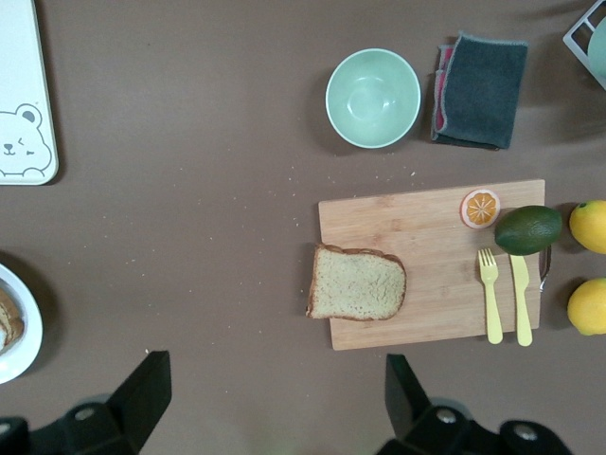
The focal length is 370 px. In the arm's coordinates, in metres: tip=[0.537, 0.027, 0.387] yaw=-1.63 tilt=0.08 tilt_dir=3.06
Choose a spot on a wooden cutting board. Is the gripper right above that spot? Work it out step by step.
Wooden cutting board: pixel (419, 227)
Going straight down, the gripper lands at: (295, 218)
Error right in the image ~ 0.183 m
Error up in the image ~ -0.014 m
Image right, in the arm's axes = (cos(yaw), sin(yaw)) = (cos(-1.63), sin(-1.63)) = (-0.059, -0.998)
Image up, in the arm's axes = (-sin(yaw), cos(yaw)) = (0.998, -0.059)
Move = error right * image right + error up * image up = 0.183 * (-0.059, -0.998) + (-0.014) * (0.998, -0.059) = (-0.025, -0.182) m
New position = tip + move = (0.537, 0.027) + (-0.025, -0.182) = (0.512, -0.155) m
Length of the move = sqrt((-0.025)**2 + (-0.182)**2) = 0.184 m
Lined up (within 0.02 m)? 0.184 >= 0.02, so no
